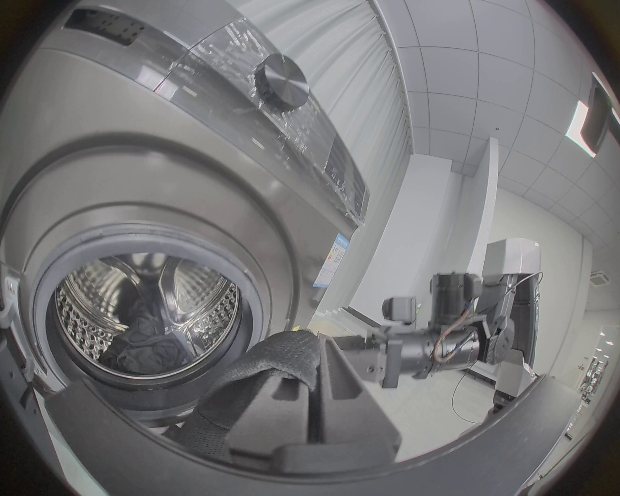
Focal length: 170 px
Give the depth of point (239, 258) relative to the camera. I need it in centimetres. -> 18.9
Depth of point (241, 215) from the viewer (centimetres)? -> 17.1
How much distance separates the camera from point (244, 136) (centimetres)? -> 12.8
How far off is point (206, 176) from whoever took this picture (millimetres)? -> 130
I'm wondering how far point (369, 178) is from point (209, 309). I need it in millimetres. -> 1649
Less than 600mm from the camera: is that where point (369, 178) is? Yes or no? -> No
